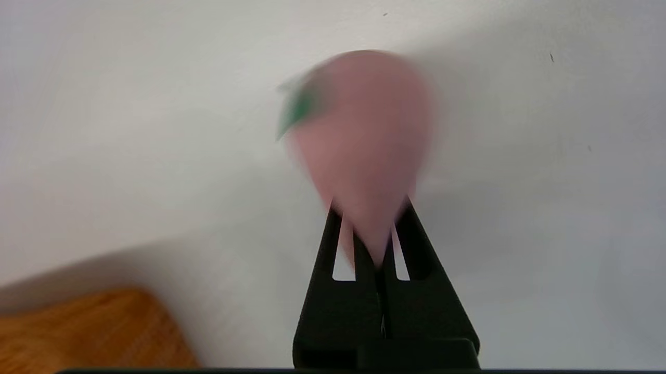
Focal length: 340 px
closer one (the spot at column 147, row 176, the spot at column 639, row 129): The spot at column 639, row 129.
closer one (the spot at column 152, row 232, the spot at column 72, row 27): The spot at column 72, row 27.
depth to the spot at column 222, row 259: 26.5cm.
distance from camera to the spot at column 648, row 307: 22.8cm.
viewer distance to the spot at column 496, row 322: 24.8cm.
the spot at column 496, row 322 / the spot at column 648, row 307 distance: 9.7cm.
